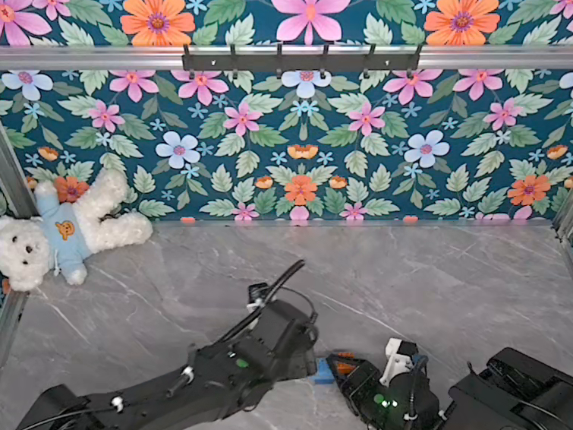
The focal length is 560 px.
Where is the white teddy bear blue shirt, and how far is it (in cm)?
(58, 238), 109.9 cm
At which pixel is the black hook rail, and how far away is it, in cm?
(323, 62), 93.1 cm
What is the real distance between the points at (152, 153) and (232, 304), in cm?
34.3
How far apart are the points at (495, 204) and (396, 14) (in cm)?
50.7
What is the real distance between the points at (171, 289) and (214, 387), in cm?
54.3
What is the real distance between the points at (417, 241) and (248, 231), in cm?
36.9
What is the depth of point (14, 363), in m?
1.017
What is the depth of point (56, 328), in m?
1.062
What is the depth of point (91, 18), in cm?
91.3
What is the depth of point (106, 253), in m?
1.164
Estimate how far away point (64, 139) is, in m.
1.100
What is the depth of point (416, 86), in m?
1.017
